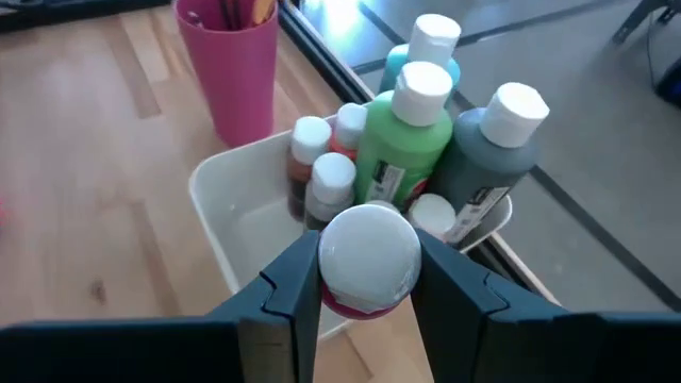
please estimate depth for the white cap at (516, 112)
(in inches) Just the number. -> 6.7
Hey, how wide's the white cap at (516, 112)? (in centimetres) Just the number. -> 2.7
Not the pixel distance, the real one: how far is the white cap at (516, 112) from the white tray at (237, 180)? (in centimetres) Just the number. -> 19.3
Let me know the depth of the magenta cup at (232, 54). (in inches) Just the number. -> 10.2
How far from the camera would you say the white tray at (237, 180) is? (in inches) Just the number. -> 10.4
